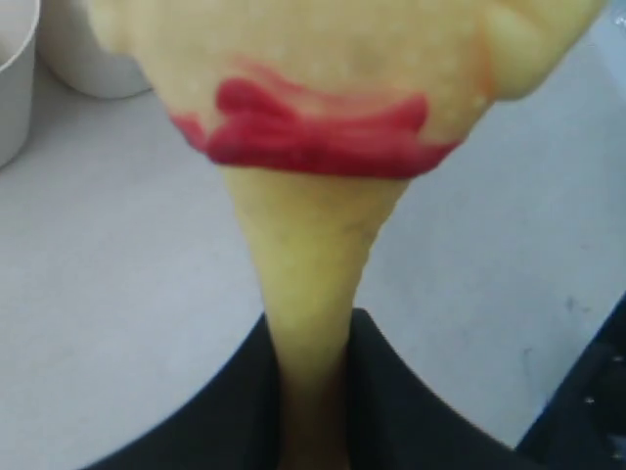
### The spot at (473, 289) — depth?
Close to 49.0 cm.

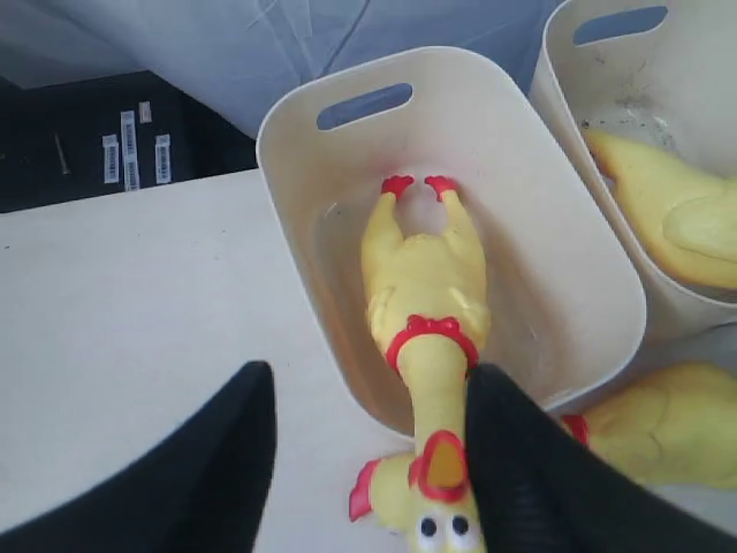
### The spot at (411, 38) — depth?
Close to 62.3 cm.

